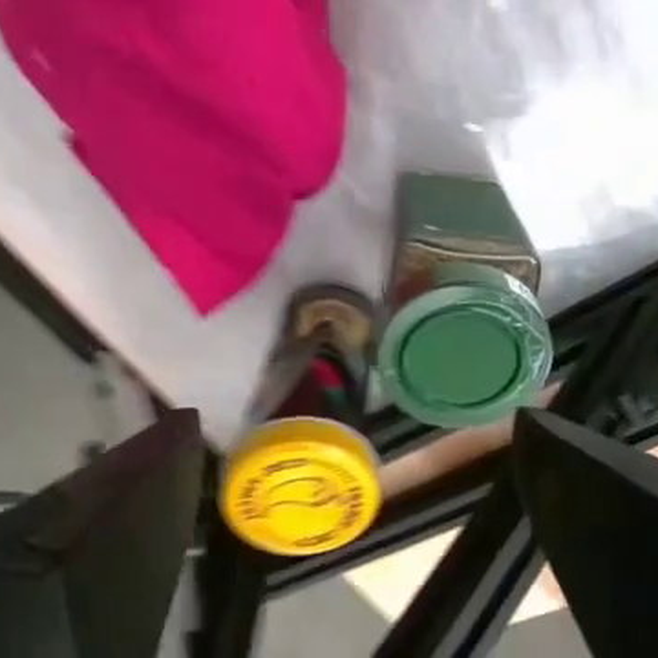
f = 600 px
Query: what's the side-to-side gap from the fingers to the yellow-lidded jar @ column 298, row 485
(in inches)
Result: left by 0.5 inches
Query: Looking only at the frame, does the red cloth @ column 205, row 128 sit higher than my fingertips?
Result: yes
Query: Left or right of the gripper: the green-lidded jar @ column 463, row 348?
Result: right
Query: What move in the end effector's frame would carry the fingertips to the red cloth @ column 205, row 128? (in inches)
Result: left by 1.6 inches, up by 2.0 inches and forward by 3.8 inches
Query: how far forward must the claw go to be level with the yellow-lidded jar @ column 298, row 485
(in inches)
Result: roughly 2.3 inches
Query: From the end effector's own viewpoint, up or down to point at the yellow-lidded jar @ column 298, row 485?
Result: down
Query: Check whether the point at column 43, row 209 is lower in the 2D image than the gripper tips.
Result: no
